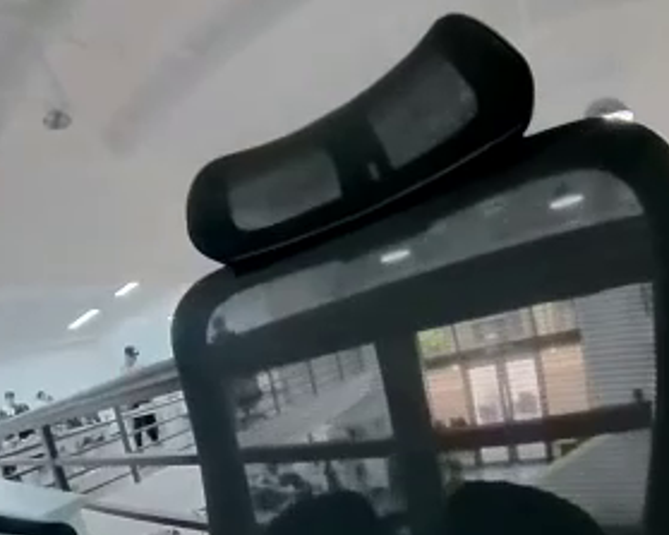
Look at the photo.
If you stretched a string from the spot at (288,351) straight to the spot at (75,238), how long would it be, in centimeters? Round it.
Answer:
376 centimeters
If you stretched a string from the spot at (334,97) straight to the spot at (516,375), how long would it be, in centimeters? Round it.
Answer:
441 centimeters
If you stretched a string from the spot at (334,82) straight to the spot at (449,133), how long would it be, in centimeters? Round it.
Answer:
411 centimeters
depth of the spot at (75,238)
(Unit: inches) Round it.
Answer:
124 inches
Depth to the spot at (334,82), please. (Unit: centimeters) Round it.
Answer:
401 centimeters
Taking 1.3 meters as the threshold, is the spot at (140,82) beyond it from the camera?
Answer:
yes
